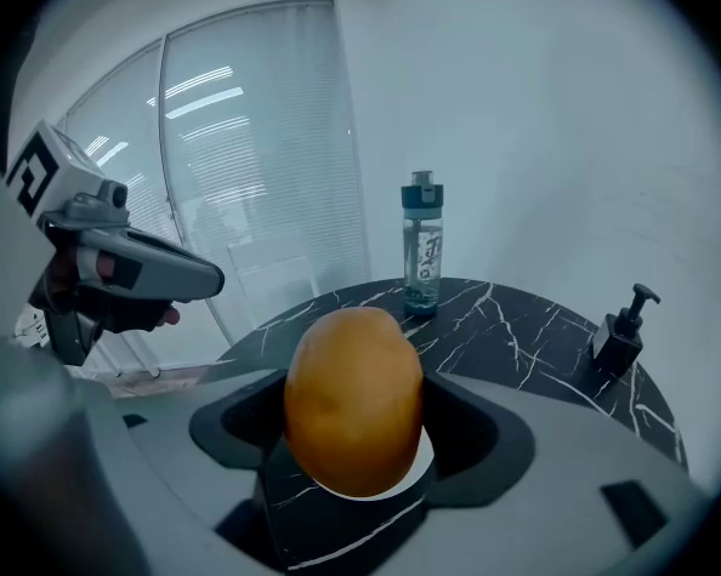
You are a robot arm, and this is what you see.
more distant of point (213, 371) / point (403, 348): Point (213, 371).
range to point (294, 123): 29.8 inches.
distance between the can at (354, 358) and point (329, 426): Not in the image.
